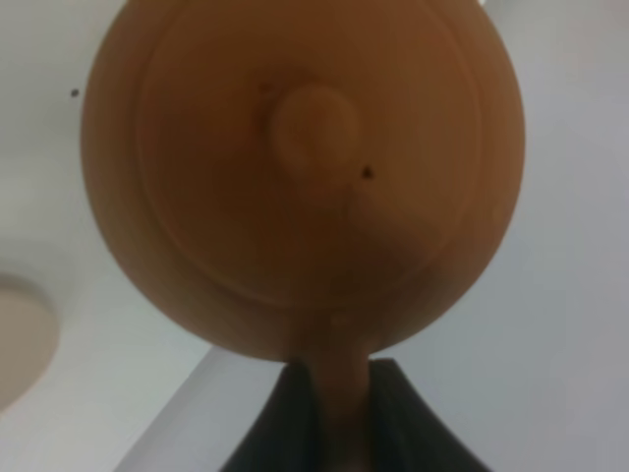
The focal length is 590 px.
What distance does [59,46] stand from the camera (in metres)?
0.192

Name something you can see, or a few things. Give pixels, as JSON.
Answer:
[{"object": "brown teapot", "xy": [306, 177]}]

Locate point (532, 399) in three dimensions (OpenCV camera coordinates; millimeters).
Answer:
(151, 110, 410)

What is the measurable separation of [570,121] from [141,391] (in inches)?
12.88

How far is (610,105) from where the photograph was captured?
36.2cm

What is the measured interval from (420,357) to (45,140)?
29.5 centimetres

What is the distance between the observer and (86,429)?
0.385 meters

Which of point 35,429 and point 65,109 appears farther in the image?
point 35,429

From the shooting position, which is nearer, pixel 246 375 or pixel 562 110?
pixel 562 110

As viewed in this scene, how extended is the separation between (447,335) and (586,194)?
0.129m

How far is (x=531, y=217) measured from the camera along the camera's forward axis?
384 mm

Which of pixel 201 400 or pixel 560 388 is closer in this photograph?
pixel 560 388

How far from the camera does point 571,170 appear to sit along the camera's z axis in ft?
1.226

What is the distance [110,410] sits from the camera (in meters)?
0.389

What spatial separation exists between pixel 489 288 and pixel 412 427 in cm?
32.8

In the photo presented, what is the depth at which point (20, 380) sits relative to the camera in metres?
0.292

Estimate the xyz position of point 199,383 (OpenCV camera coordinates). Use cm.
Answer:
(-8.8, 11.1, 45.9)

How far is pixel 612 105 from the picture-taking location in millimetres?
362
